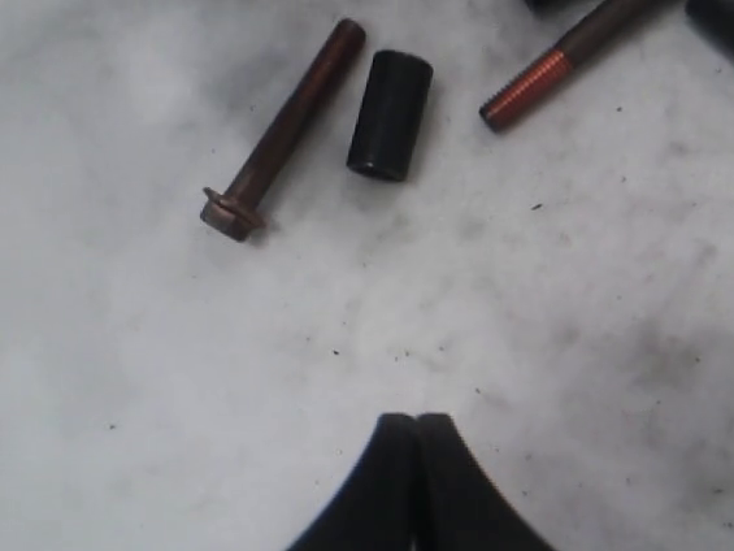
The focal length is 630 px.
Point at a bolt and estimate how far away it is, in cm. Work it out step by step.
Pixel: (286, 128)
Opposite edges: (215, 229), (364, 43)
Apparent size = √((364 - 215)² + (229 - 43)²) = 238 px
Physical size ≈ 7.2 cm
Distance = focal length · physical size / apparent size = 630 · 7.2 / 238 = 19.1 cm
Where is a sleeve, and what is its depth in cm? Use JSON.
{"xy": [390, 115], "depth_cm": 17.5}
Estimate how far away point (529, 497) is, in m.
0.177
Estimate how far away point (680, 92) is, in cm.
17.7
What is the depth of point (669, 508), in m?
0.170
